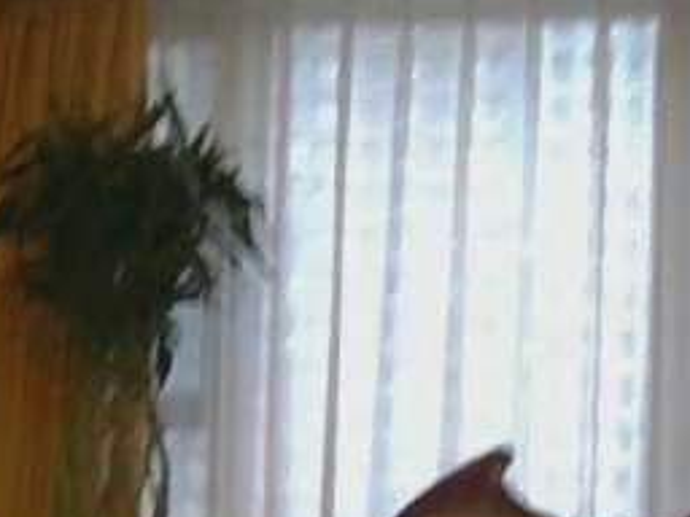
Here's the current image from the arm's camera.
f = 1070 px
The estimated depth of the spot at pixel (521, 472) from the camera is 9.8 feet.
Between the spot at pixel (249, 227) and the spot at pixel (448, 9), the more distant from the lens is the spot at pixel (448, 9).
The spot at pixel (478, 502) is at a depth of 8.1 feet.
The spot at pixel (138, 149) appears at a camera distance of 8.1 feet.
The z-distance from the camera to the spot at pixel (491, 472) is 8.1 feet.
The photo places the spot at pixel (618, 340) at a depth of 9.9 feet.
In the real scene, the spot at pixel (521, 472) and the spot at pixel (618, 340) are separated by 1.5 feet, point to point.
